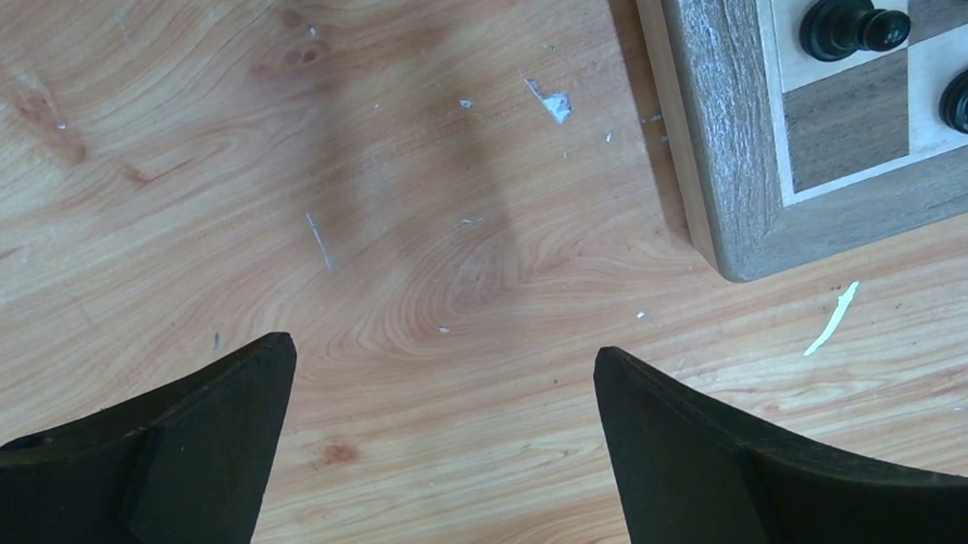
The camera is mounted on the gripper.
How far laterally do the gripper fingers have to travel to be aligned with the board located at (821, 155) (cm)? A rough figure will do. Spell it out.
Right eleven centimetres
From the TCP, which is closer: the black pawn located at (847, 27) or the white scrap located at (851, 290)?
The black pawn
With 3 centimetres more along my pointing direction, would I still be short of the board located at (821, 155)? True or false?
True
